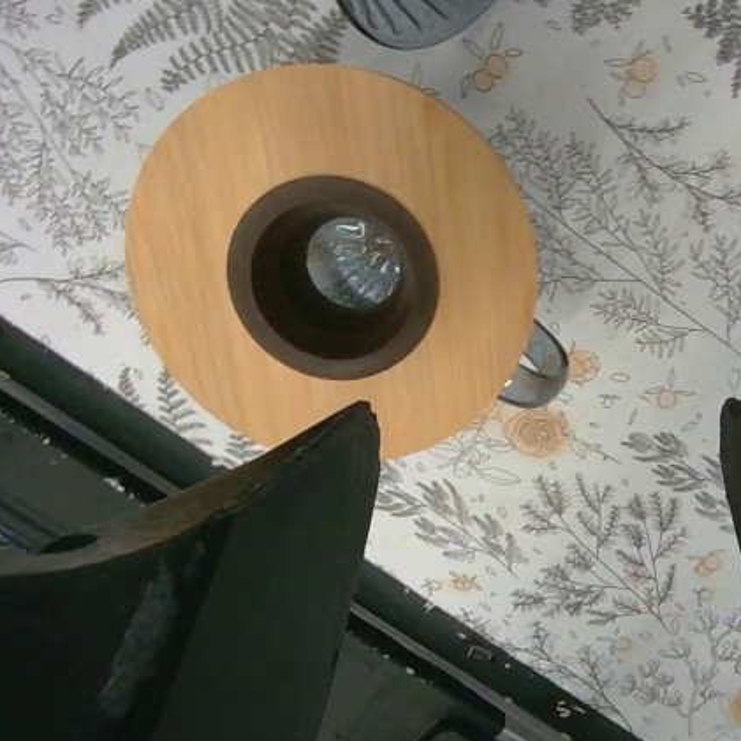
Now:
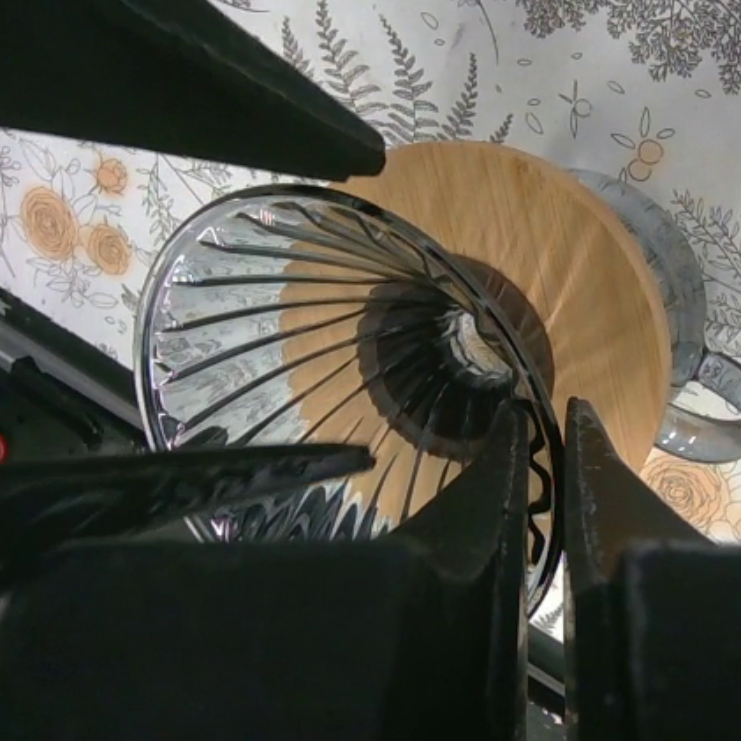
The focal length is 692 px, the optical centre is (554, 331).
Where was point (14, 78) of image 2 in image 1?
moved
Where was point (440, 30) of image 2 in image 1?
out of view
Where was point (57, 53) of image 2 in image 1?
moved
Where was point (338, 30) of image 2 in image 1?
out of view
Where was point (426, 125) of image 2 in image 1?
out of view
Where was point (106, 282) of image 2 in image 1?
out of view
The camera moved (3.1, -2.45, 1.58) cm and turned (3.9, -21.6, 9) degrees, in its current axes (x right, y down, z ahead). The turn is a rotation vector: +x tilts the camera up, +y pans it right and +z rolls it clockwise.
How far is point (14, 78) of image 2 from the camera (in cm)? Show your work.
In image 1: it moved, so can't triangulate
Depth ≈ 9.3 cm
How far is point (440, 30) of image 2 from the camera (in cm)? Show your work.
In image 1: out of view, so can't triangulate
Depth ≈ 27.7 cm
